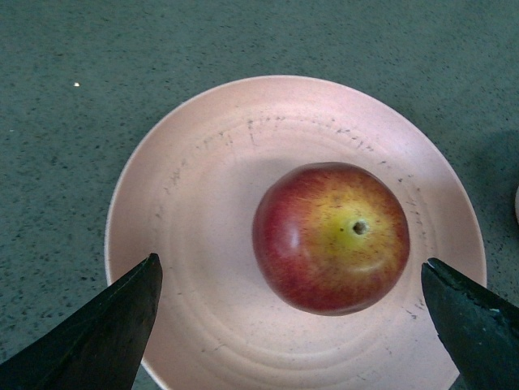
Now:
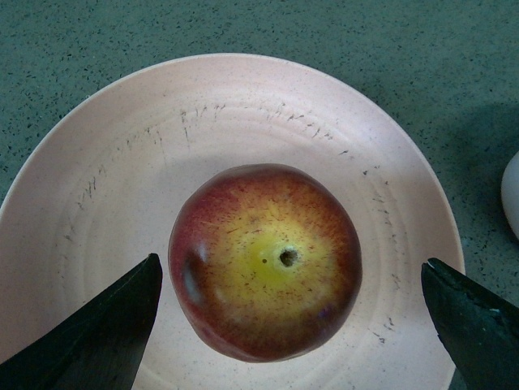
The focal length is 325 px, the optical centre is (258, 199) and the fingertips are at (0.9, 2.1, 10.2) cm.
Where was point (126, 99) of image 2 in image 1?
[208, 107]
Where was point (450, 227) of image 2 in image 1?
[474, 230]
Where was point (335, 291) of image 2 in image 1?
[394, 254]
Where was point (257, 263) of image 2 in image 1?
[337, 231]
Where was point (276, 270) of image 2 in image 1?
[351, 236]
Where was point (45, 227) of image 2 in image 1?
[142, 205]
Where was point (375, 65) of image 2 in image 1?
[408, 92]
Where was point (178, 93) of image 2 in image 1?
[248, 105]
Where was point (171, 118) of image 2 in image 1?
[240, 125]
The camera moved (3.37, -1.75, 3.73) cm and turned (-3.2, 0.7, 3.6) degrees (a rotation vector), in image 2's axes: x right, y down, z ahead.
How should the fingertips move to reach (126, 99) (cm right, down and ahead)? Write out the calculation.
Same point in image 1: (208, 107)
Lens distortion: small
Corrected for the turn = (208, 107) rotated by (3.2, -0.7, -3.6) degrees = (197, 90)
Shift in x = 197 - 126 = 71 px
Pixels from centre = 197 - 258 = -61 px
Depth = (focal length * move right - pixels from centre * move ahead) / shift = (325 * 3.37 - (-61) * 3.73) / 71 = (1095.25 - (-227.53)) / 71 = 1322.78 / 71 = 18.6 cm
Right of the camera = (x - centre x) * depth / focal length = (126 - 258) * 18.6 / 325 = -7.6 cm
Down from the camera = (y - centre y) * depth / focal length = (99 - 199) * 18.6 / 325 = -5.7 cm
From the fingertips = (right, down, depth) - fingertips = (-7.6, -5.7, 18.6) - (0.9, 2.1, 10.2) = (-8.5, -7.8, 8.4) cm
Between the fingers? no
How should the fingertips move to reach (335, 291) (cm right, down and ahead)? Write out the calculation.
Same point in image 1: (394, 254)
Lens distortion: small
Corrected for the turn = (394, 254) rotated by (3.2, -0.7, -3.6) degrees = (391, 227)
Shift in y = 227 - 291 = -64 px
Pixels from centre = 227 - 199 = 28 px
Depth = (focal length * move down - pixels from centre * move ahead) / shift = (325 * (-1.75) - 28 * 3.73) / (-64) = (-568.75 - 104.44) / (-64) = -673.19 / (-64) = 10.5 cm
Right of the camera = (x - centre x) * depth / focal length = (335 - 258) * 10.5 / 325 = 2.5 cm
Down from the camera = (y - centre y) * depth / focal length = (291 - 199) * 10.5 / 325 = 3.0 cm
From the fingertips = (right, down, depth) - fingertips = (2.5, 3.0, 10.5) - (0.9, 2.1, 10.2) = (1.6, 0.9, 0.3) cm
Between the fingers? yes
